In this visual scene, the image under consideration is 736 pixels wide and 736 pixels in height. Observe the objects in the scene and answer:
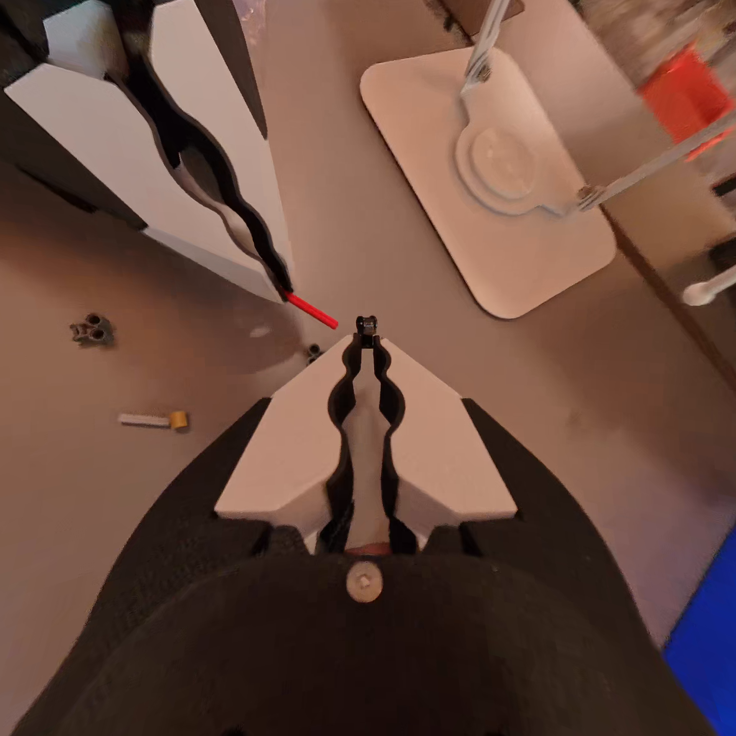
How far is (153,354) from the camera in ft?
0.557

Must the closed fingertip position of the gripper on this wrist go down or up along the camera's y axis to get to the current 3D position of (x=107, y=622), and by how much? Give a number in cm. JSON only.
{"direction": "down", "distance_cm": 5.4}

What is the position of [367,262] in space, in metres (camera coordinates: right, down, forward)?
(-0.001, -0.074, 0.215)

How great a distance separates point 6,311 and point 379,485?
21.7cm

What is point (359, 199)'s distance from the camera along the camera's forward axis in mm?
222

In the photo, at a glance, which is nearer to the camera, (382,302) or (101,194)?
(101,194)

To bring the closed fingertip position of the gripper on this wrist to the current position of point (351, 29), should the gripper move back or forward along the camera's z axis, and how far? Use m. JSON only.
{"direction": "forward", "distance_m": 0.094}

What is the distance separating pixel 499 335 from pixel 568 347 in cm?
6.5

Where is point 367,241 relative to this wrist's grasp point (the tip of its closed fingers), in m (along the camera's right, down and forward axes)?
(-0.001, -0.075, 0.066)

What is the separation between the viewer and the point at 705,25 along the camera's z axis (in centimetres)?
203.2

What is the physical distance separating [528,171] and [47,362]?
1.149 feet

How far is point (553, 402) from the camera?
236 mm

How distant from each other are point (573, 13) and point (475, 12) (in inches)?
5.26

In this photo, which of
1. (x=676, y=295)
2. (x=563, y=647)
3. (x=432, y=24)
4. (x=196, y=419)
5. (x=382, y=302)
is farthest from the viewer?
(x=676, y=295)

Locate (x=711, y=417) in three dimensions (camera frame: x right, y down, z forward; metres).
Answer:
(0.311, 0.045, 0.280)

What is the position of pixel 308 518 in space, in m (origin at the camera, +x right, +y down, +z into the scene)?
(-0.013, 0.033, 0.068)

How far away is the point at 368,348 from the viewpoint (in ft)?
0.428

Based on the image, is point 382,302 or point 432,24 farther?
point 432,24

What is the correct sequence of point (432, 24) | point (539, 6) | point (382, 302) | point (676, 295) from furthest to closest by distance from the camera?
1. point (539, 6)
2. point (676, 295)
3. point (432, 24)
4. point (382, 302)

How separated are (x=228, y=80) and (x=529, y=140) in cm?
26.7

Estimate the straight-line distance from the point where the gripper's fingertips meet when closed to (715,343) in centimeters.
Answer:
36.7

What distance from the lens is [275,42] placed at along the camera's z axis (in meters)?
0.226

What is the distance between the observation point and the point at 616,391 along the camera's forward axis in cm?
25.5

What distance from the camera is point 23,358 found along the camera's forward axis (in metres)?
0.154

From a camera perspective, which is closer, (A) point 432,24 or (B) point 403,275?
(B) point 403,275

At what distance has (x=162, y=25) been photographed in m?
0.096

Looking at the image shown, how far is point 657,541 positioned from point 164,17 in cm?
40.3
